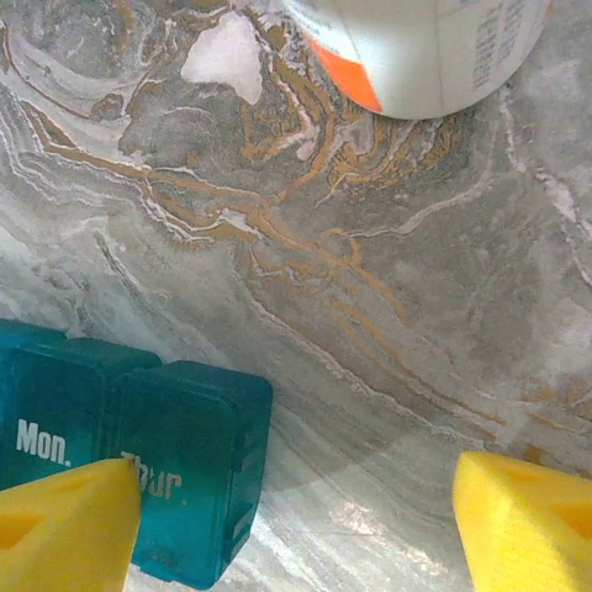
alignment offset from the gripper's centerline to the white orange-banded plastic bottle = 1.5 centimeters to the right; 7.3 centimeters up
